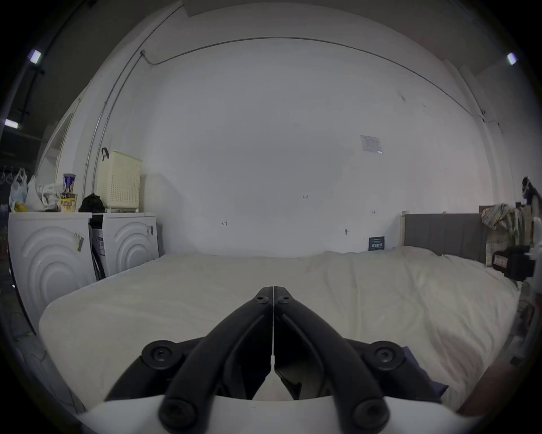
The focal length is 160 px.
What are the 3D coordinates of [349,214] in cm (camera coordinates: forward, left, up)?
(121.2, -64.0, 2.4)

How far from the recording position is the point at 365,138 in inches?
47.47

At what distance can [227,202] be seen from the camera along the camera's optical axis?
1.242 meters

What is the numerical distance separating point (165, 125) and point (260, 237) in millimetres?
1508

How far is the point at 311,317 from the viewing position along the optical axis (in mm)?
69

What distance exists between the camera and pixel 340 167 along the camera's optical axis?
1215 mm

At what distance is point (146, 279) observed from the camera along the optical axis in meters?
0.572

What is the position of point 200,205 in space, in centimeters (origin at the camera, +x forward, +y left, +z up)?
(125.1, 59.0, 9.7)

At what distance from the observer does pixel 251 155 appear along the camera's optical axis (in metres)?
1.235

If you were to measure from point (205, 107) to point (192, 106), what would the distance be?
0.165 m

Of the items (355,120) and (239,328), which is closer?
(239,328)

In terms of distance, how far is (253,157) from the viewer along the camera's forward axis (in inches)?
48.62

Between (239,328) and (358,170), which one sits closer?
(239,328)

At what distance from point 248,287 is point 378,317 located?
1.613 feet

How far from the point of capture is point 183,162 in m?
1.257

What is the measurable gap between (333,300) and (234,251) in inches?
35.58

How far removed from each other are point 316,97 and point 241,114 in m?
0.736

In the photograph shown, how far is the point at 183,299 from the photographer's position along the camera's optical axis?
475 mm

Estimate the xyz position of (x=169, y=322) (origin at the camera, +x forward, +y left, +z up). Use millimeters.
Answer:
(335, 292, -302)

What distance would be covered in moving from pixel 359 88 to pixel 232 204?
1.812m
